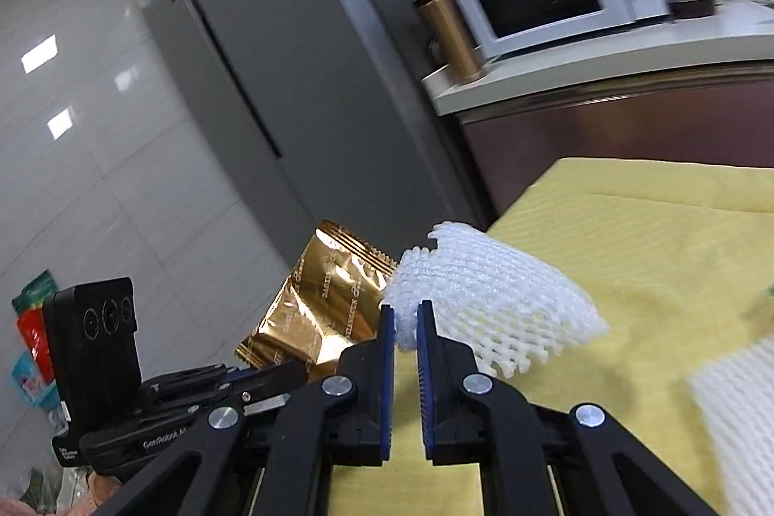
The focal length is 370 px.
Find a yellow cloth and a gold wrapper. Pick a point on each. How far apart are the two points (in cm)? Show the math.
Yellow cloth: pixel (677, 250), depth ~ 22.0 cm
Gold wrapper: pixel (325, 309), depth ~ 20.6 cm
Offset in the image plane ~ 25.7 cm
Depth offset = 22.0 - 20.6 = 1.4 cm
Straight-line distance = sqrt(offset in the image plane**2 + depth offset**2) = sqrt(25.7**2 + 1.4**2) = 25.7 cm
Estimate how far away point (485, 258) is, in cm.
18.3
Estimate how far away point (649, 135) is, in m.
0.492
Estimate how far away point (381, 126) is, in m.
0.708
